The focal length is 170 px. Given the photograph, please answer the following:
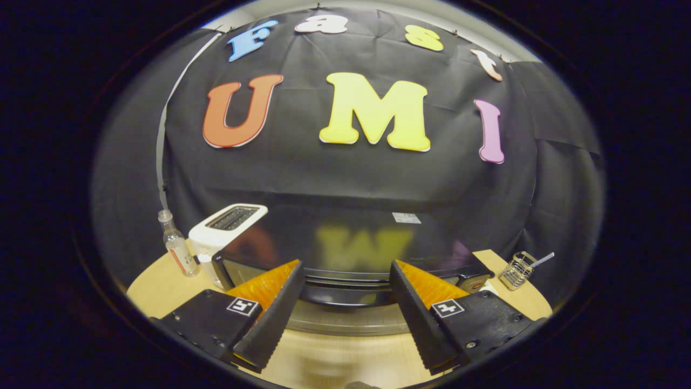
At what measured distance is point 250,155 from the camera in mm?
472

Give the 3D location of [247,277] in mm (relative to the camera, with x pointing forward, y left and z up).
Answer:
(147, 114, -102)

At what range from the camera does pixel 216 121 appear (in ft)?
1.38

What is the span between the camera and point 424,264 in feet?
0.56

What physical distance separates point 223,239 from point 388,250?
26.6 cm

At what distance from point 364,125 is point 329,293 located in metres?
0.51

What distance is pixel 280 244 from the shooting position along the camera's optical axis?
0.20 metres

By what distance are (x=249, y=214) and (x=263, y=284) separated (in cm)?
32.8

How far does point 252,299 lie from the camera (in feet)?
0.24

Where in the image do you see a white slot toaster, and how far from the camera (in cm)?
[227,224], 28.7 cm

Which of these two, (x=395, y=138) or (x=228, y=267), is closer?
(x=228, y=267)

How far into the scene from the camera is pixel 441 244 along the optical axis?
0.22m

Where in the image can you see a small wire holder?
(517, 269)

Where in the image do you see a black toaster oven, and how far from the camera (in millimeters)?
(345,237), 230 millimeters

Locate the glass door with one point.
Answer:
(351,321)

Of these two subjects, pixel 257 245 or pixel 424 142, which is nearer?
pixel 257 245

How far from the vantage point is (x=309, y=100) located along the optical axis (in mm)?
458

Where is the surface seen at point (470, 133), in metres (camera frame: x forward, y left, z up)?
(0.479, -0.439, 0.266)

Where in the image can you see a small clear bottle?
(175, 246)

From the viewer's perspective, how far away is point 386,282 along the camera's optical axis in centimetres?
14.7

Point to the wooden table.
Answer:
(156, 294)

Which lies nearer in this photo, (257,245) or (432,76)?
(257,245)

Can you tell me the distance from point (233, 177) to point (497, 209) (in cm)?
104.7
